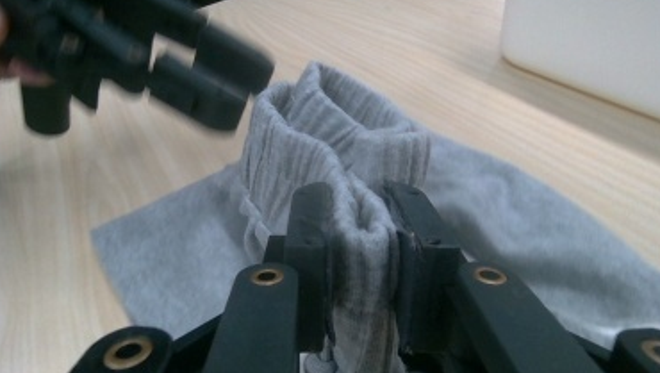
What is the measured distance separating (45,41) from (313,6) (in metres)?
0.358

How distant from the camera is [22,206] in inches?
10.06

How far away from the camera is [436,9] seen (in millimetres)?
408

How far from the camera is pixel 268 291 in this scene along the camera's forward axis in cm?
6.3

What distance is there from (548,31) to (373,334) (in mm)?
272

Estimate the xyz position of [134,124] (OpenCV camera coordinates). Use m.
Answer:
(-0.161, -0.051, 0.313)

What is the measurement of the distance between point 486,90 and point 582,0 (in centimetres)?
7.7

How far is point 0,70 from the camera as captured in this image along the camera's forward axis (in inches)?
7.36

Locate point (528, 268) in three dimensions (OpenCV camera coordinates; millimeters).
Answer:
(83, 34, 164)

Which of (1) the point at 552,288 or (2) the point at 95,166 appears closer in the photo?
(1) the point at 552,288

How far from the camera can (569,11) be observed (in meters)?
0.255

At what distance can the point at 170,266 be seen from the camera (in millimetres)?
206

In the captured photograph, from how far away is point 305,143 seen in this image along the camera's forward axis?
0.447 ft

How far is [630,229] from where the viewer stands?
0.643ft

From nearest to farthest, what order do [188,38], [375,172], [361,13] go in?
[375,172]
[188,38]
[361,13]

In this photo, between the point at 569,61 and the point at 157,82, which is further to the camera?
the point at 569,61

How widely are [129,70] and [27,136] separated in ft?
0.788

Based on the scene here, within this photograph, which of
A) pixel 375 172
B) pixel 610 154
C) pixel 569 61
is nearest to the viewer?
pixel 375 172

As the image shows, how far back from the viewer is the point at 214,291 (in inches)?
7.53

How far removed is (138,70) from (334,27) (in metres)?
0.287

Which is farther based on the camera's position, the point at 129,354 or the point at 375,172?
the point at 375,172

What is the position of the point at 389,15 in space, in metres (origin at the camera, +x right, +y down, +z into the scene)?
(0.063, -0.181, 0.411)

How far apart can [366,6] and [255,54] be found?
11.17 inches
